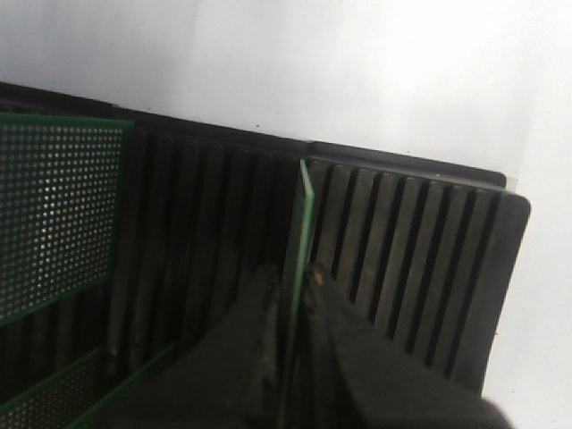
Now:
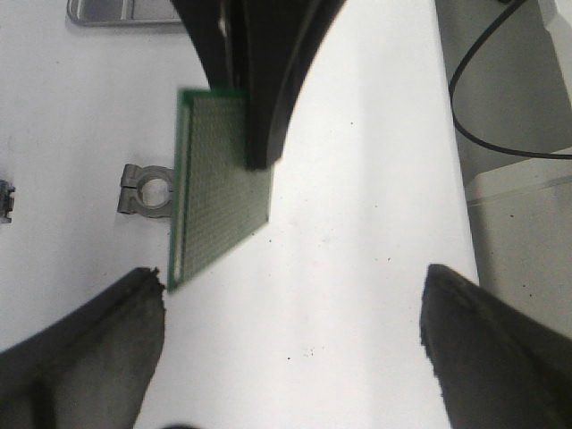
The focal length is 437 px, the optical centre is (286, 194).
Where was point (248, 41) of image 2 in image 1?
moved
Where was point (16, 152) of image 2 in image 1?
out of view
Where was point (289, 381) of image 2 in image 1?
out of view
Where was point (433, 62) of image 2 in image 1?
out of view
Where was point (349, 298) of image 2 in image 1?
out of view
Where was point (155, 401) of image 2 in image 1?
out of view
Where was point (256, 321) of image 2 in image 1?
out of view
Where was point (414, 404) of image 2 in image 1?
out of view
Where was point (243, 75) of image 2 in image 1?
moved
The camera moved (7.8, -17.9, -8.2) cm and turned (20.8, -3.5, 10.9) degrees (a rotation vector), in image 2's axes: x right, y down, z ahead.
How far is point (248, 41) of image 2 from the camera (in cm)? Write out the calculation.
Same point in image 1: it moved, so can't triangulate
Depth ≈ 13.2 cm
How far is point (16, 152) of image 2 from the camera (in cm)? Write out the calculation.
Same point in image 1: out of view, so can't triangulate
Depth ≈ 35.5 cm
